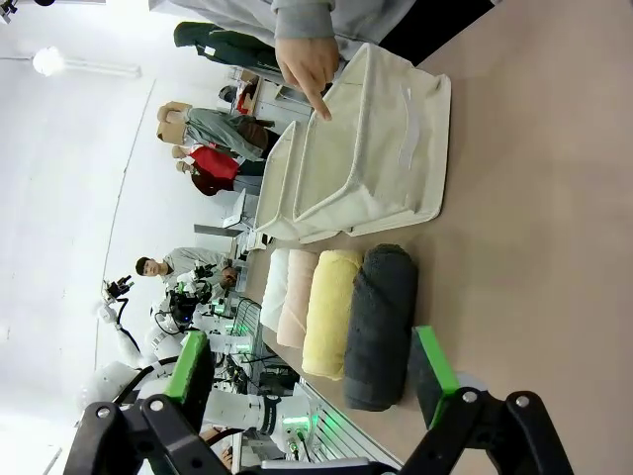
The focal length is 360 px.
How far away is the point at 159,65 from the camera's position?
4.12 metres

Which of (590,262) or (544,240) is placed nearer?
(590,262)

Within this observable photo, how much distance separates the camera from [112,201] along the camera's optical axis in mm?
4319

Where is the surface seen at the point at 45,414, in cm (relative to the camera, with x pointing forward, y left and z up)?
(353.7, 378.1, -236.3)

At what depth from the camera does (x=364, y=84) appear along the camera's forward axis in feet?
1.33

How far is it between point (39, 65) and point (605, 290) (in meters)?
5.67

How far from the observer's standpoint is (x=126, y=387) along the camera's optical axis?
92.8 centimetres

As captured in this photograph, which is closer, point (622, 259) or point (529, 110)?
point (622, 259)

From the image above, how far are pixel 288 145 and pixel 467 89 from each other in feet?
1.72

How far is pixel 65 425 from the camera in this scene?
11.848ft

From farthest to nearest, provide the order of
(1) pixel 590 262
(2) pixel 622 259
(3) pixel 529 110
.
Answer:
(3) pixel 529 110
(1) pixel 590 262
(2) pixel 622 259

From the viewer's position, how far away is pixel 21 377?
3.47 m

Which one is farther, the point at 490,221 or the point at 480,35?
the point at 480,35

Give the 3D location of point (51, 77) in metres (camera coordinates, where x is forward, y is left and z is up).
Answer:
(3.987, 4.093, 2.570)

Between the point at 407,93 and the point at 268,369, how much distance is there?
2.04 m

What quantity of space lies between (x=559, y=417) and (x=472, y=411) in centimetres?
22.5

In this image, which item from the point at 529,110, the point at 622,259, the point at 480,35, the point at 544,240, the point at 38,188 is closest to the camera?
the point at 622,259

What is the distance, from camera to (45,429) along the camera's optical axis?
3.23 meters

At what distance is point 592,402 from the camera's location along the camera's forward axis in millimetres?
194

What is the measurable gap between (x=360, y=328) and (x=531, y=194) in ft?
0.82

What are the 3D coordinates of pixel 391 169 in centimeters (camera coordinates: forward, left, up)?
(41.1, -8.7, 8.8)

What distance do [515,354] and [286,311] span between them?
0.53 m

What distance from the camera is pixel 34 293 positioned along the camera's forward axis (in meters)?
3.73
